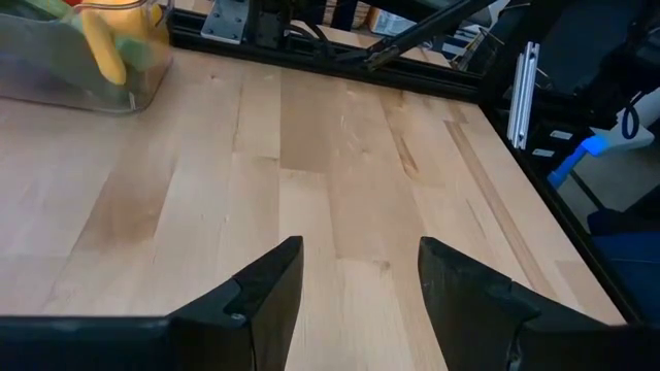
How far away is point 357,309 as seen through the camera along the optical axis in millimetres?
248

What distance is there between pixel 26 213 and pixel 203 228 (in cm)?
11.9

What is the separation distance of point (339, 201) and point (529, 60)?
37.6cm

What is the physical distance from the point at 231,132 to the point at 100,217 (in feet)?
0.48

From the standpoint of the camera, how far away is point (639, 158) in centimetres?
224.9

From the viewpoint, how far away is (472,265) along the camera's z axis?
79 millimetres

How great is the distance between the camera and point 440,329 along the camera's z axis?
8.7cm

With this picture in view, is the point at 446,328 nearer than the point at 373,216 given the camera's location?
Yes

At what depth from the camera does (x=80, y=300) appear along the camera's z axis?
205 millimetres

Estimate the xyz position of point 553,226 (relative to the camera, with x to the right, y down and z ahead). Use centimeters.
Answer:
(25.2, 4.2, 37.8)

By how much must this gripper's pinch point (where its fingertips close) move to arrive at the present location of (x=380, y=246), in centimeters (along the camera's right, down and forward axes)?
(3.1, 3.2, 18.4)

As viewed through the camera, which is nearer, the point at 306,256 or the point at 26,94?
the point at 306,256

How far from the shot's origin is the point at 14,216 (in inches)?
9.04

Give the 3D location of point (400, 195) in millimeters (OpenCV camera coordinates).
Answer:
(70, 6, 346)

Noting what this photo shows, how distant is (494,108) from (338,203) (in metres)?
0.37

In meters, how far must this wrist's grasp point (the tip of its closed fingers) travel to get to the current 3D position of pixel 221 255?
0.17

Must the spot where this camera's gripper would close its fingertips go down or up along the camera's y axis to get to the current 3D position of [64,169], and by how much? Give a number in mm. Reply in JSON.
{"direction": "up", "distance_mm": 35}

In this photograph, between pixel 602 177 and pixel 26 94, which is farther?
pixel 602 177

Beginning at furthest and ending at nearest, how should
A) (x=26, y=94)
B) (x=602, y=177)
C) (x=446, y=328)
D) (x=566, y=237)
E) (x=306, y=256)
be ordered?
(x=602, y=177) > (x=566, y=237) > (x=26, y=94) > (x=306, y=256) > (x=446, y=328)

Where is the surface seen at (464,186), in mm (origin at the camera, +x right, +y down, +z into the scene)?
(152, -4, 386)

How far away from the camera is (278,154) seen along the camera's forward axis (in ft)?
1.12

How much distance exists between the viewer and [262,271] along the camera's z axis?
76mm

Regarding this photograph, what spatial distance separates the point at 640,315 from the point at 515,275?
0.415ft

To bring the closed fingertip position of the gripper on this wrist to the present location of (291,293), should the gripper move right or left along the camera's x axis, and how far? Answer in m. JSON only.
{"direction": "left", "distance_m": 0.021}

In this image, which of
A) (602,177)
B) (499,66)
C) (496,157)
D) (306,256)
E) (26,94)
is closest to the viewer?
(306,256)

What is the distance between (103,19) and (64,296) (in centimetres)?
24.2

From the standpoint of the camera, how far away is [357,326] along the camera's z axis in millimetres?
239
